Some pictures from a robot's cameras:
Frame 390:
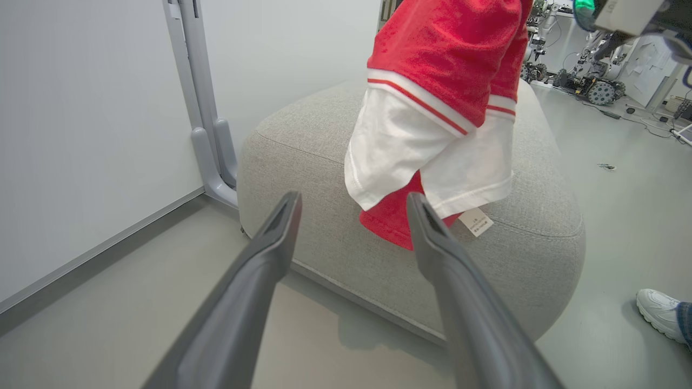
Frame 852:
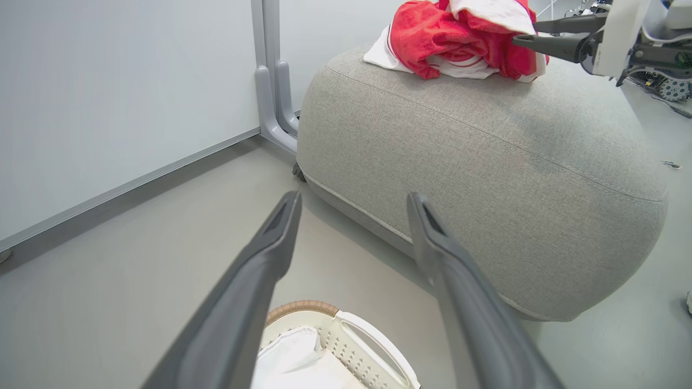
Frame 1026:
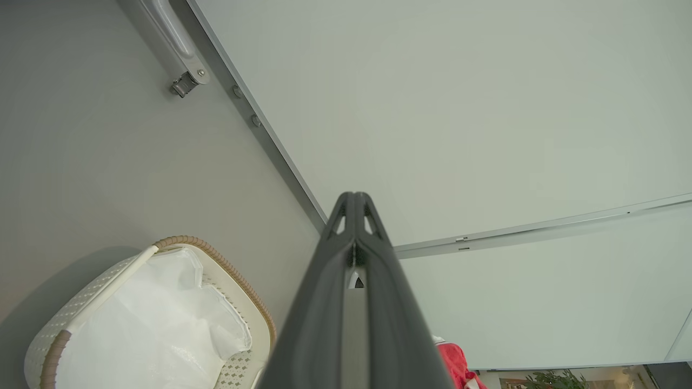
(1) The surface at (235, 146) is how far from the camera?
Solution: 701 millimeters
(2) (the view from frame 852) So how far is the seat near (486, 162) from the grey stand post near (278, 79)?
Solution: 557 millimeters
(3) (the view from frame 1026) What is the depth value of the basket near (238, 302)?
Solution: 456 millimeters
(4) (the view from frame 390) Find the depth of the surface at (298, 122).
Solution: 439 millimeters
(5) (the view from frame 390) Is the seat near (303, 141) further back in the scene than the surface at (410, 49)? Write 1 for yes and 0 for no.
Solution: 1
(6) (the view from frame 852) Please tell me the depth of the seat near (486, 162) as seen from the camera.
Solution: 331 millimeters
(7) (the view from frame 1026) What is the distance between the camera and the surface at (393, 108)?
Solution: 643 millimeters
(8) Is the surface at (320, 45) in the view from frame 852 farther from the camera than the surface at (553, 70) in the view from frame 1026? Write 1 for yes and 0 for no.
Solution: 1
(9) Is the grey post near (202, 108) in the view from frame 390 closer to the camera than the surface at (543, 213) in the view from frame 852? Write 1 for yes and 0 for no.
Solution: 0
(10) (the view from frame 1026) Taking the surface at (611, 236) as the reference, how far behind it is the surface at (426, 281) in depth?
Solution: 257 millimeters
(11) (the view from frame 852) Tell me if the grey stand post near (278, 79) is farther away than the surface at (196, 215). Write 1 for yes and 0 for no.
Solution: 1
